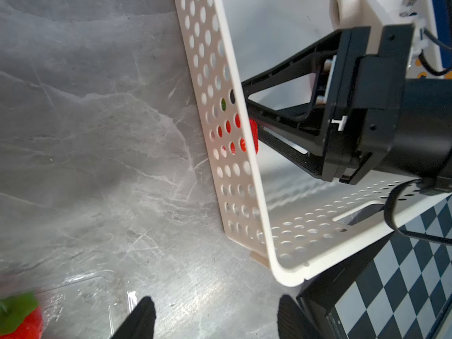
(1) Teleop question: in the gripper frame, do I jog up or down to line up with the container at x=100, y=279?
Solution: down
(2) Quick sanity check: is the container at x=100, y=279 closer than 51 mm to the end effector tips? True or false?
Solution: false
